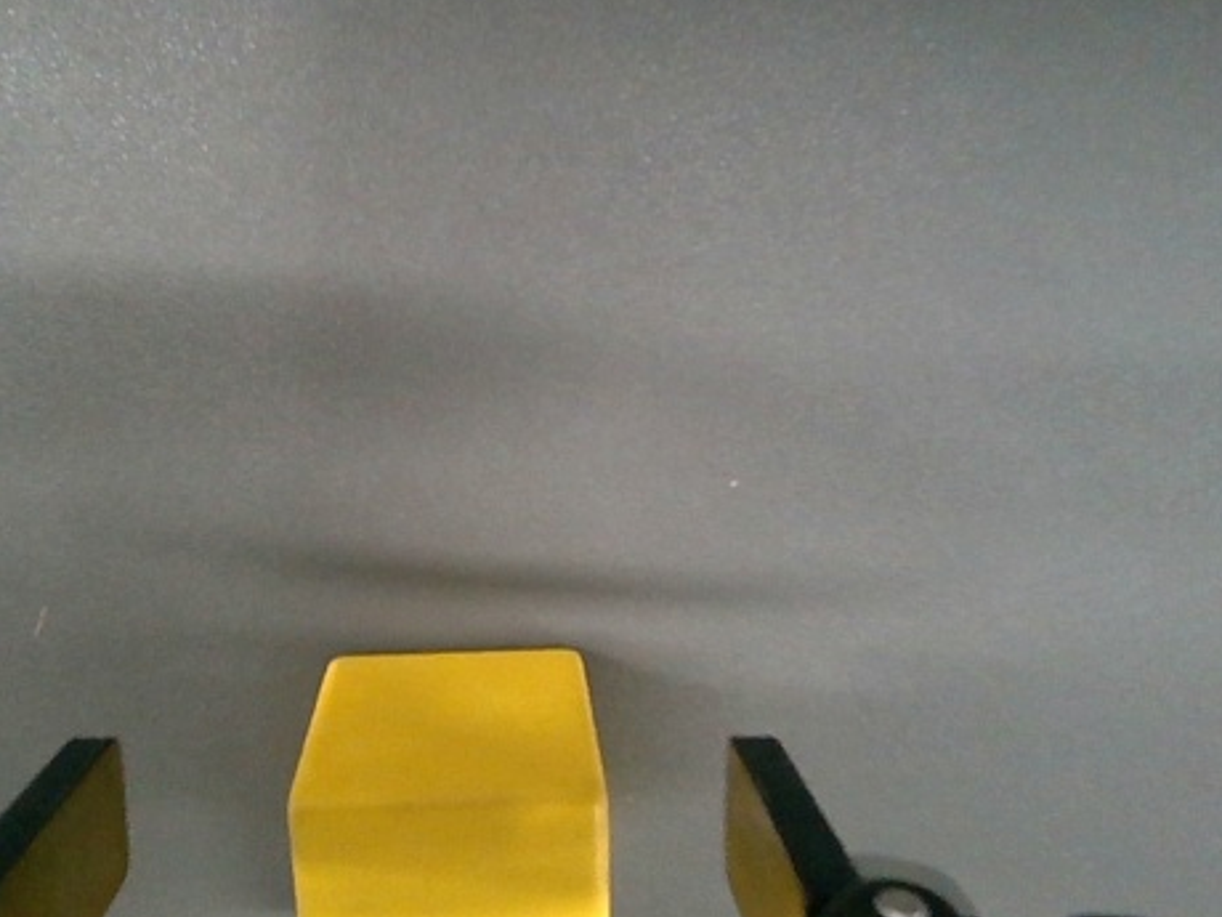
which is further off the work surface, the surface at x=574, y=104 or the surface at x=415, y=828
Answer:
the surface at x=415, y=828
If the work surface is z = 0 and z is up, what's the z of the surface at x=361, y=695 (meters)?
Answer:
about 0.018 m
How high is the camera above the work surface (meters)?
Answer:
about 0.191 m
